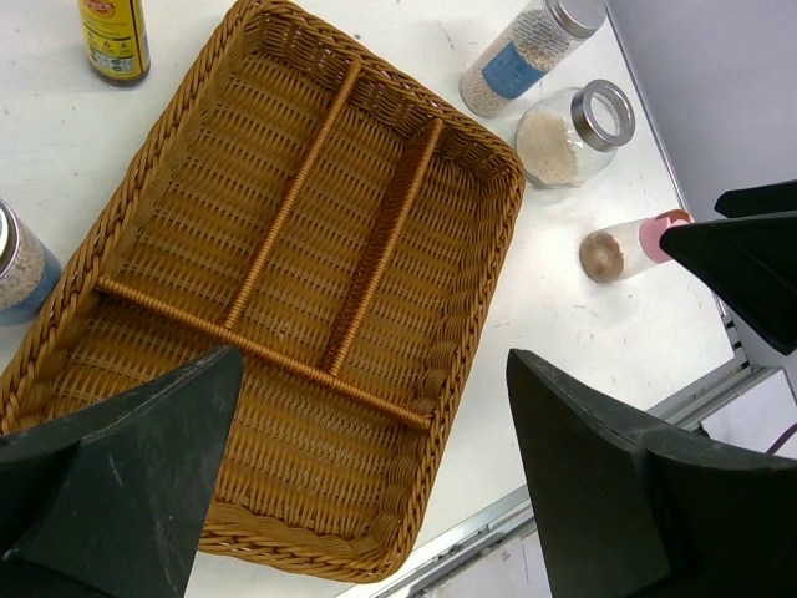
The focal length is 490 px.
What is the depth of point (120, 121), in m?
0.389
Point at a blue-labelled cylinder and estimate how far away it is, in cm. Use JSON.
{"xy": [523, 57], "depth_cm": 44.8}
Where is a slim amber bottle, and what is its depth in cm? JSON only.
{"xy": [113, 39], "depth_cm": 34.1}
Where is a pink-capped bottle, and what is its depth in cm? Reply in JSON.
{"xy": [629, 248], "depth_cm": 51.0}
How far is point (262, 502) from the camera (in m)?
0.377
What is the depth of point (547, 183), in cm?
52.9
